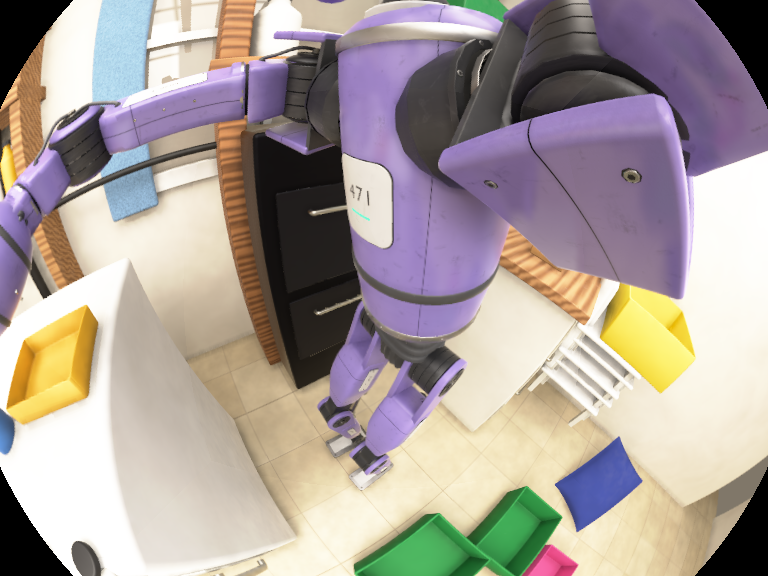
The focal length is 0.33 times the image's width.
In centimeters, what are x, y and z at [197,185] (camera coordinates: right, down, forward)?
(-82.8, -45.5, 85.9)

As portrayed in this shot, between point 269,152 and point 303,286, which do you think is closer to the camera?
point 269,152

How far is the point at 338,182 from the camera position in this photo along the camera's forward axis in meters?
0.761

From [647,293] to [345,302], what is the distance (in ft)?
4.979

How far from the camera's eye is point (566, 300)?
2.012 feet

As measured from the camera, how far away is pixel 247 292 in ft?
3.342

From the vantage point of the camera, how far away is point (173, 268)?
967mm

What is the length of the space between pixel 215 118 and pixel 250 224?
64.3 cm

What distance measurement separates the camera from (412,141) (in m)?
0.168

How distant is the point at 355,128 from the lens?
0.206 metres

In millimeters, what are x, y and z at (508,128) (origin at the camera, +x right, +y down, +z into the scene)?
(45, -57, 72)

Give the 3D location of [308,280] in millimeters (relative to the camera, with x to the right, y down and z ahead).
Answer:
(-276, -27, 904)

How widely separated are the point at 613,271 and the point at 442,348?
1.328 feet

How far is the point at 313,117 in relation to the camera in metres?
0.259

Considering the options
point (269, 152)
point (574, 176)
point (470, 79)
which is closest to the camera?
point (574, 176)

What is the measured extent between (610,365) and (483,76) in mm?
1186

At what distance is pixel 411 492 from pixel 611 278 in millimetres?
1258

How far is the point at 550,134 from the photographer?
0.181ft

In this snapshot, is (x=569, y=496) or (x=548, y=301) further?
(x=569, y=496)

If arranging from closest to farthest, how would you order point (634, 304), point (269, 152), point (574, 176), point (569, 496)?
point (574, 176) → point (269, 152) → point (634, 304) → point (569, 496)

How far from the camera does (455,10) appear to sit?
108 mm

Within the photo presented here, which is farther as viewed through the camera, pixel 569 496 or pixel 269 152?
pixel 569 496

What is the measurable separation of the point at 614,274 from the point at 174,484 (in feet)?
2.069
